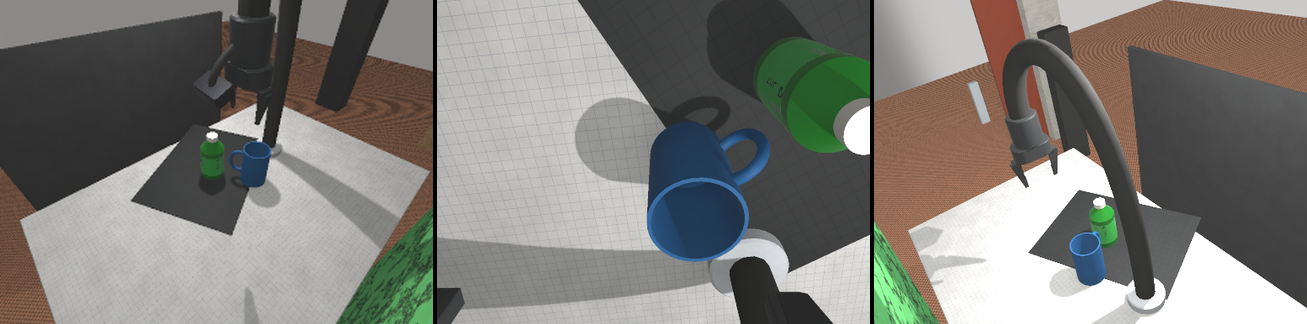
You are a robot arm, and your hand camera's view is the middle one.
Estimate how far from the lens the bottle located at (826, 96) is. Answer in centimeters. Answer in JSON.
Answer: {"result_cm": 20.9}
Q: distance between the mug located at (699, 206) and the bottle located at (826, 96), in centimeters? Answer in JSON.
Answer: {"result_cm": 15.9}
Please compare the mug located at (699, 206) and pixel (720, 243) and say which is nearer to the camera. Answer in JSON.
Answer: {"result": "pixel (720, 243)"}
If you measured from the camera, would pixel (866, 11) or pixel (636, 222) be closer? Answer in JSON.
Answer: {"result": "pixel (866, 11)"}
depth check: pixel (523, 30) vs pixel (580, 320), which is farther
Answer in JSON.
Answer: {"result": "pixel (580, 320)"}
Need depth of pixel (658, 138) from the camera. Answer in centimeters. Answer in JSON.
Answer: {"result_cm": 33.3}
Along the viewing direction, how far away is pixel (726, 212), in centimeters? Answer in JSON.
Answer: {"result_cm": 29.8}
